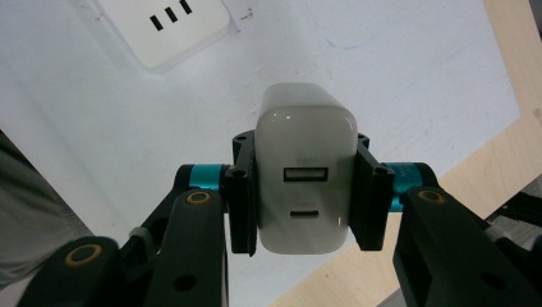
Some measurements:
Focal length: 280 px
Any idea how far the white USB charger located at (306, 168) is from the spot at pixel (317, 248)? Approximately 32 mm.
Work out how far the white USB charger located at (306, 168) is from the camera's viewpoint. I'd say 93 mm.
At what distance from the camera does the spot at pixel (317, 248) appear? It's roughly 103 mm from the lens.
